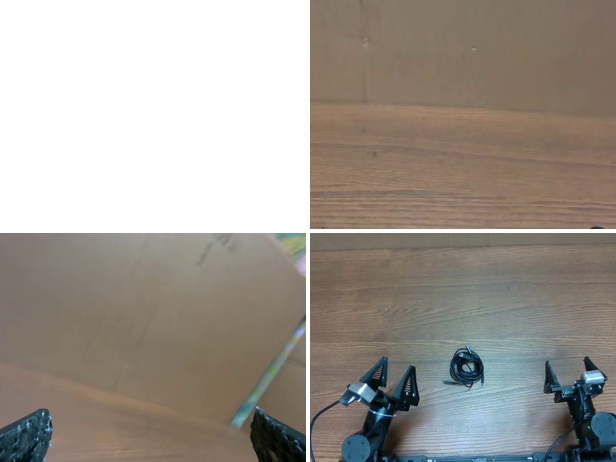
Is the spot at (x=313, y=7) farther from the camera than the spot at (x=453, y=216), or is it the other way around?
spot at (x=313, y=7)
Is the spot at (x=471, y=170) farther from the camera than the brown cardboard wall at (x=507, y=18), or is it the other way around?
brown cardboard wall at (x=507, y=18)
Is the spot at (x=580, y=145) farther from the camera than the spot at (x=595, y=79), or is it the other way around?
spot at (x=595, y=79)
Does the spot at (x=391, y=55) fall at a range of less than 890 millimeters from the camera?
yes
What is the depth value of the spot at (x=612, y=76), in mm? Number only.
618
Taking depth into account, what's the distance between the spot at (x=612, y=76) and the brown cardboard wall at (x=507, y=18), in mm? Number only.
210
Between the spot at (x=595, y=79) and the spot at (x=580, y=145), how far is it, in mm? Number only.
146
